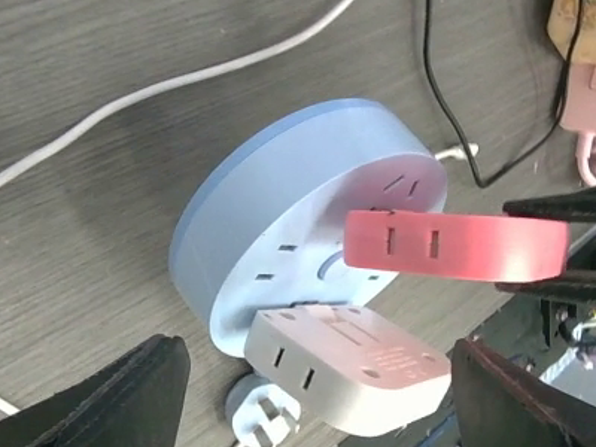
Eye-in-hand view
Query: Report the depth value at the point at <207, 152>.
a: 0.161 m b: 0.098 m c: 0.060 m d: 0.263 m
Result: d
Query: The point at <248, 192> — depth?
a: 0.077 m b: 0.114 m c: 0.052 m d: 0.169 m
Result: d
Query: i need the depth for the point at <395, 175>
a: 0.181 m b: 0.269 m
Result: a
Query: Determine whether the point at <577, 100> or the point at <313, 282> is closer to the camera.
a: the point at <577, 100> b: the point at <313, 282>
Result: b
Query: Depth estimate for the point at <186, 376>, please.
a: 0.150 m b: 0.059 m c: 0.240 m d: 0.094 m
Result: a
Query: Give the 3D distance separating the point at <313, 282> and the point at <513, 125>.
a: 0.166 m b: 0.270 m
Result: b
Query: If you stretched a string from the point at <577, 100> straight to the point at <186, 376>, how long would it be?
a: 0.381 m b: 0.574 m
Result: a
